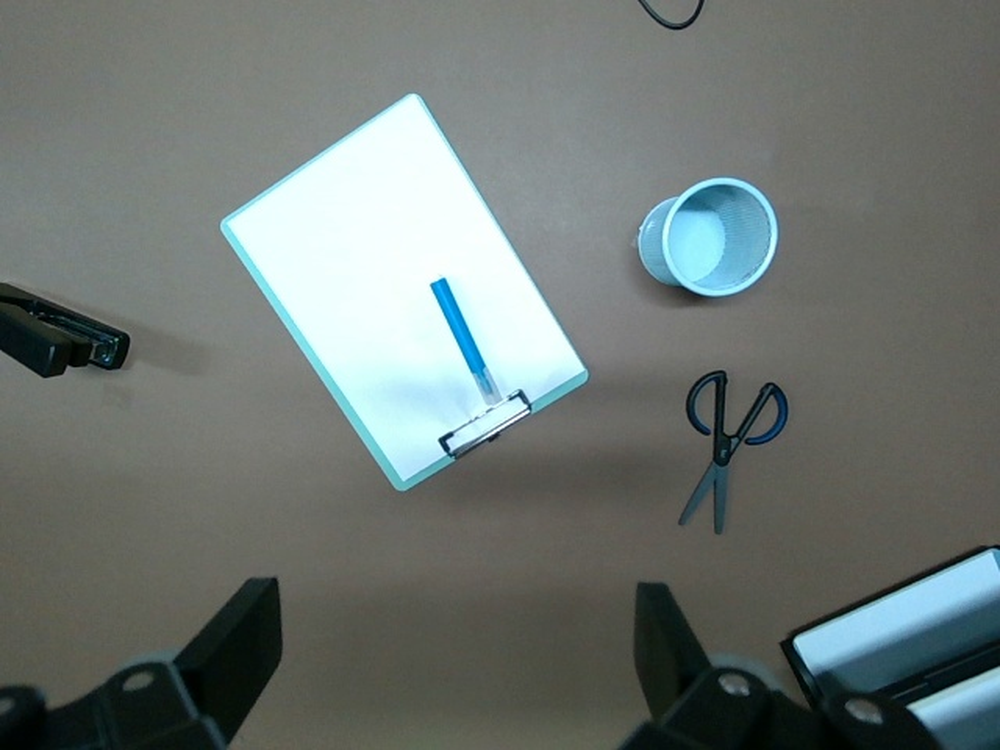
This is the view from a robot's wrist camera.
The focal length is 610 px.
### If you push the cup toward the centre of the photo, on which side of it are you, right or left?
Right.

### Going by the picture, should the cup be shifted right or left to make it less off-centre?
Left.

